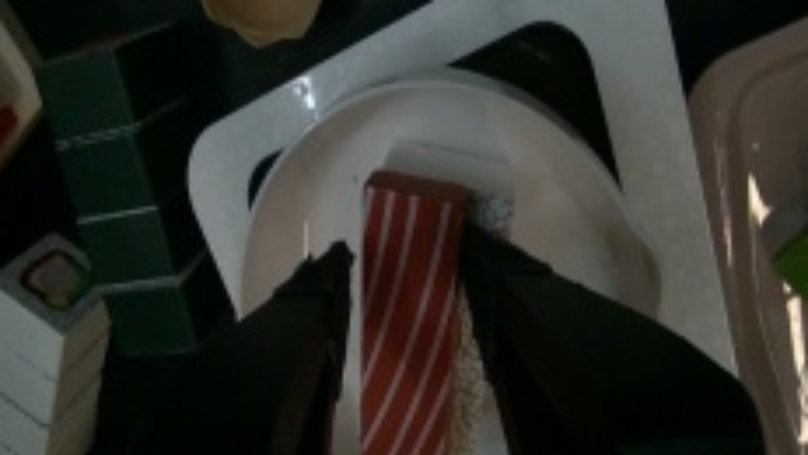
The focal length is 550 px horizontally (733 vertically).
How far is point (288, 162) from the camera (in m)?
0.143
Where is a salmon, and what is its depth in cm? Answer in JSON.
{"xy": [417, 351], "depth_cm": 14.2}
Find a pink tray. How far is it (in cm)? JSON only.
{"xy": [785, 243], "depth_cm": 17.6}
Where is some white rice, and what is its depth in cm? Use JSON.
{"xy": [491, 190], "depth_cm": 13.9}
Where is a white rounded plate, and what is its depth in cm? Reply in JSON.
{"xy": [575, 229], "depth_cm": 14.7}
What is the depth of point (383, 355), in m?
0.144
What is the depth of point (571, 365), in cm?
8.3
